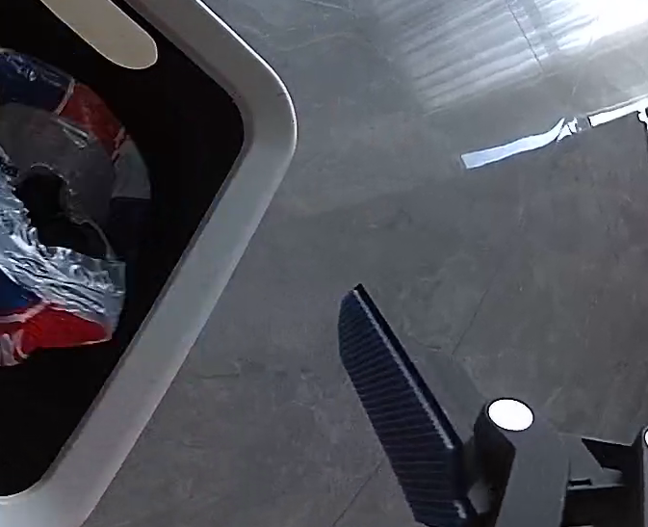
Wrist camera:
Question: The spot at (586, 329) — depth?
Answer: 108.6cm

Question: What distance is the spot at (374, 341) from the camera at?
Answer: 10.4cm

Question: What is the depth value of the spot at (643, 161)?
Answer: 157.9cm

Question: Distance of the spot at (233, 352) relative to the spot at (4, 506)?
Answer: 39.8cm

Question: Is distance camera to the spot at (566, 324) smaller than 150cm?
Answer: Yes

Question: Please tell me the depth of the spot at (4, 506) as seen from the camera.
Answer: 14.0cm

